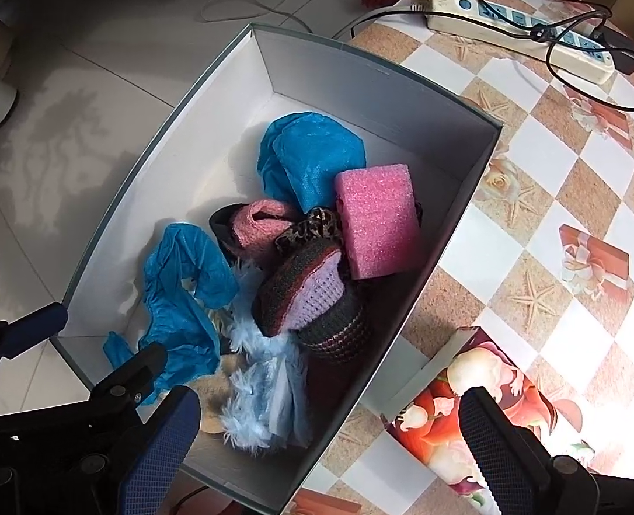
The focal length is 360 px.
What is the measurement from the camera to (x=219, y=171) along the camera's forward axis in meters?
0.322

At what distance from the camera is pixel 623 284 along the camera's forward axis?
0.259 meters

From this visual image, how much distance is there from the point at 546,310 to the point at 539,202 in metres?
0.100

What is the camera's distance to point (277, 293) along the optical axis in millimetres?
196

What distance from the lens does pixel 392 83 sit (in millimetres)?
235

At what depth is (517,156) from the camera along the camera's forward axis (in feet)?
0.971

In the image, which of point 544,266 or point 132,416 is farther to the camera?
point 544,266

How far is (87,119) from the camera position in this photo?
109.6cm

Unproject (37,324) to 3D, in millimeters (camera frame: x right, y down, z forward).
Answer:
(-168, 35, 166)

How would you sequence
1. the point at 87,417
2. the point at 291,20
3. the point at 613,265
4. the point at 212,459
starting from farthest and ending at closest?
the point at 291,20 → the point at 613,265 → the point at 212,459 → the point at 87,417

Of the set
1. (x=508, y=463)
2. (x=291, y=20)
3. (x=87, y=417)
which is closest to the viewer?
(x=508, y=463)

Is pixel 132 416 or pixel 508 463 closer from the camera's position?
pixel 508 463

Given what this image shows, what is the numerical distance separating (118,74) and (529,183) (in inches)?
56.24

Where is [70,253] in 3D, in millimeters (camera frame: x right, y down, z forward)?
(-820, -32, 997)

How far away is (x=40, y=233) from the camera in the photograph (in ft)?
3.410

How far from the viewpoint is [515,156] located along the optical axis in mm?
296

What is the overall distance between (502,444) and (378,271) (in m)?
0.153

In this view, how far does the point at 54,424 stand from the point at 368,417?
0.769 ft

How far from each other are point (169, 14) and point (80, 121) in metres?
0.559

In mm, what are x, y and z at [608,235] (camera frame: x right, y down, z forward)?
(286, -30, 270)

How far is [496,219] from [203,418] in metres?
0.285

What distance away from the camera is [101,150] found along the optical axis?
3.446 feet

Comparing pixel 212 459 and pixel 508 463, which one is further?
pixel 212 459
